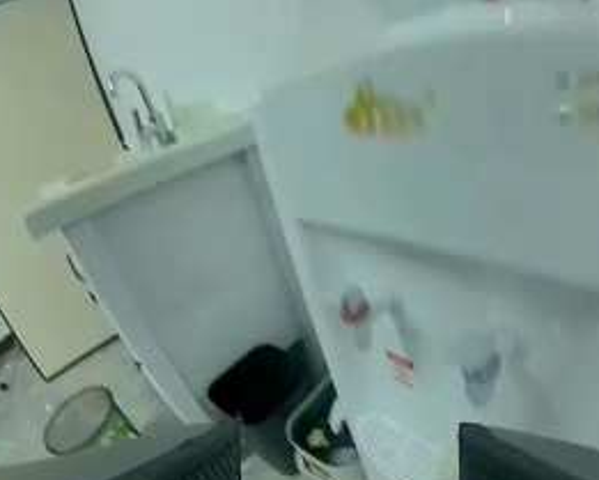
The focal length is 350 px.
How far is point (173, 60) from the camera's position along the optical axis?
0.889m

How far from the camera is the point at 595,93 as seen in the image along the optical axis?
9.0cm

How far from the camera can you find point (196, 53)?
0.795 meters

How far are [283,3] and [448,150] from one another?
540 millimetres

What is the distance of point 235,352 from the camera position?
0.842 m

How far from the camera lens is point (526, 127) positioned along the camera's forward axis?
116 millimetres

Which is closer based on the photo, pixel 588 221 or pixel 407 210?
pixel 588 221

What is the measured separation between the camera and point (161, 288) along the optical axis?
71.5cm

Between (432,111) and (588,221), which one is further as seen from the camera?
(432,111)

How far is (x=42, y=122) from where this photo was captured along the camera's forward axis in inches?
56.29

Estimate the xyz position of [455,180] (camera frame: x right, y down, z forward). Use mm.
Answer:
(74, -29, 154)

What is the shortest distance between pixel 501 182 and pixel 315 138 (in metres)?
0.126

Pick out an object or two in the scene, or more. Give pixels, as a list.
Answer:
- red tap [354, 308]
- blue tap [487, 359]

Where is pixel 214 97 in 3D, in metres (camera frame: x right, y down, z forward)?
(-0.209, -0.343, 0.810)

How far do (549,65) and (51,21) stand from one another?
2.099 metres

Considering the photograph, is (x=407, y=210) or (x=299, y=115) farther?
(x=299, y=115)

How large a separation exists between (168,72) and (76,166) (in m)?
0.933

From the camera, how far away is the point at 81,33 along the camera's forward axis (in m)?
1.462
